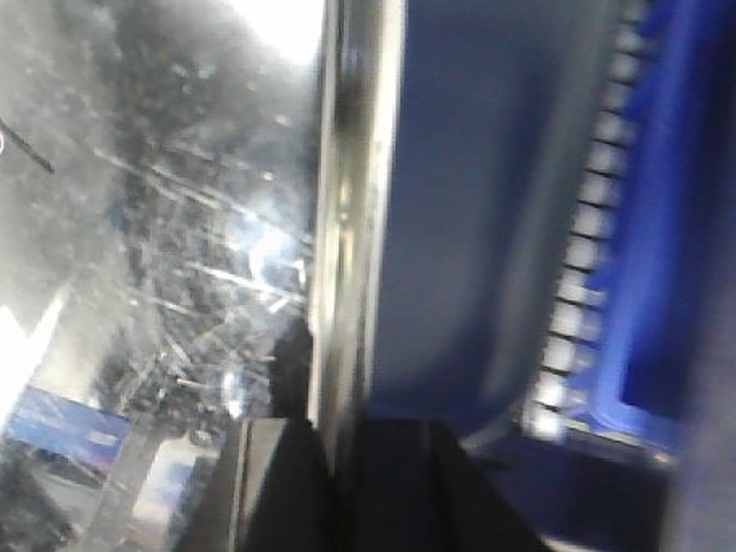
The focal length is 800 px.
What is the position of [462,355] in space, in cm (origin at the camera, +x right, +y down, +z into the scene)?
(2.9, 2.5, 24.9)

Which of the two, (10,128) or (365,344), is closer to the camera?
(365,344)

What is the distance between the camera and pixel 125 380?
0.183m

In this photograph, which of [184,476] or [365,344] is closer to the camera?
[365,344]

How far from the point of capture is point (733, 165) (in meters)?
0.247

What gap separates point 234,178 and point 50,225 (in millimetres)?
45

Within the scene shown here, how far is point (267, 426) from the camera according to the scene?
110mm

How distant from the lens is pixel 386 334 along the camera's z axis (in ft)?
0.876

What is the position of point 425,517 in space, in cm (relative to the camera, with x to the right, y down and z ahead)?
(0.6, 2.7, 9.0)

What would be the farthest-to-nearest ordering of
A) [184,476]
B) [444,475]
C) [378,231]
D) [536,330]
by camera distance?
[536,330] > [184,476] > [378,231] > [444,475]

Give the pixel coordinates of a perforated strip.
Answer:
(589, 221)

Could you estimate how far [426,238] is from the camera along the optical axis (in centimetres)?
24.8

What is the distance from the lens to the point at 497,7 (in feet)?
0.801

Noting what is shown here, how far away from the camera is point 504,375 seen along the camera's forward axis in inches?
10.13

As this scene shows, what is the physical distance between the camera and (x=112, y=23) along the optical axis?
0.152 metres

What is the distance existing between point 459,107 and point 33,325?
0.136 meters

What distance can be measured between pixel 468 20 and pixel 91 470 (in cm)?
16.9

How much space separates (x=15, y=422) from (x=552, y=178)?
0.174 metres
